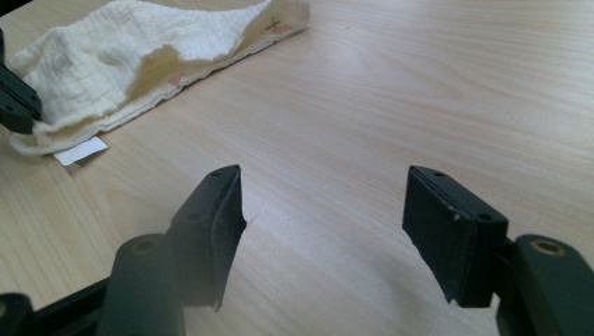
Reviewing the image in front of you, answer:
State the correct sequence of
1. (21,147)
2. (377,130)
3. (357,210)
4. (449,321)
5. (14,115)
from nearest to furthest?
1. (449,321)
2. (357,210)
3. (377,130)
4. (14,115)
5. (21,147)

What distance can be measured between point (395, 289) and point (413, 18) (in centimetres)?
20.7

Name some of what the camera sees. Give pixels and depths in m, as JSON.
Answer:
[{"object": "cloth", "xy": [139, 55], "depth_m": 0.231}]

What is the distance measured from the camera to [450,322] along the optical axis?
4.42 inches

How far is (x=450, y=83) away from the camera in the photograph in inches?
7.36

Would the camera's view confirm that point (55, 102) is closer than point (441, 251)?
No

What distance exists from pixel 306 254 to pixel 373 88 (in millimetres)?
117

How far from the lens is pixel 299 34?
255 millimetres

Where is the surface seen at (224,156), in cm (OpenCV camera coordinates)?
(-4.4, -0.7, 18.6)

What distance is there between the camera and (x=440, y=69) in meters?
0.196

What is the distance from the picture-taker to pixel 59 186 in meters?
0.199

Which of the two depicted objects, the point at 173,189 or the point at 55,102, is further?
the point at 55,102

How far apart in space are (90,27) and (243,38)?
0.462 ft

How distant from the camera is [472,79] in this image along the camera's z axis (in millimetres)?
185

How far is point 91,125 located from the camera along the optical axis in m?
0.229

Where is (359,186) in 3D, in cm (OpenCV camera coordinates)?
(3.2, 1.0, 15.5)

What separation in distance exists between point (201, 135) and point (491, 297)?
7.02 inches

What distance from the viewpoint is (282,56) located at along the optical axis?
23.9 centimetres
